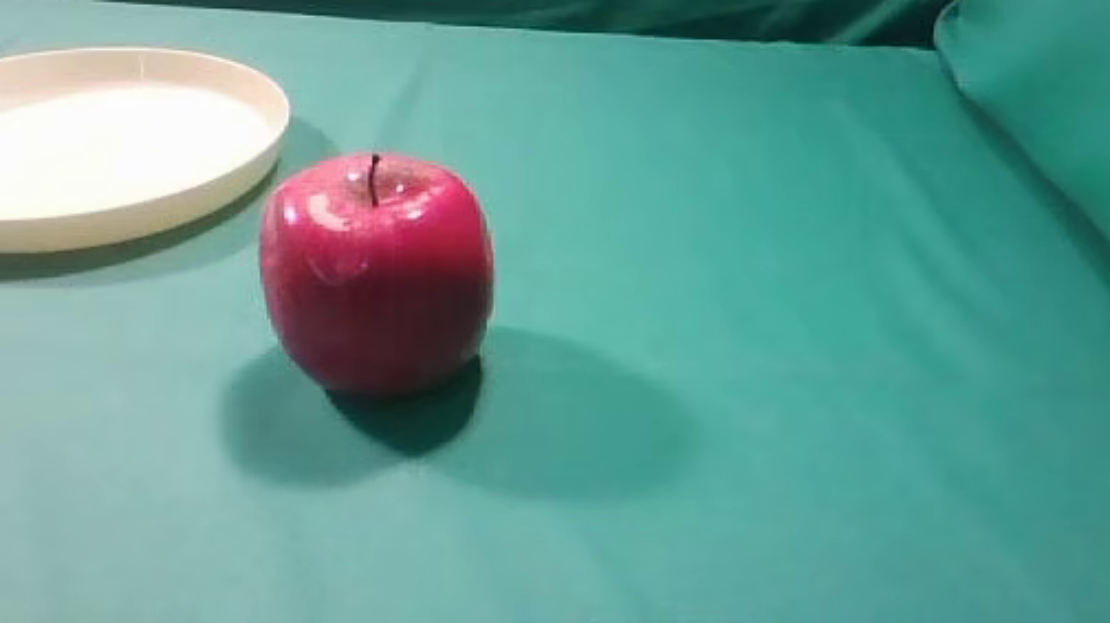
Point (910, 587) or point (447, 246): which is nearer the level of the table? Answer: point (910, 587)
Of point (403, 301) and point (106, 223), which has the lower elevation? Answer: point (106, 223)
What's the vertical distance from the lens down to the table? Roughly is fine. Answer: about 9 inches
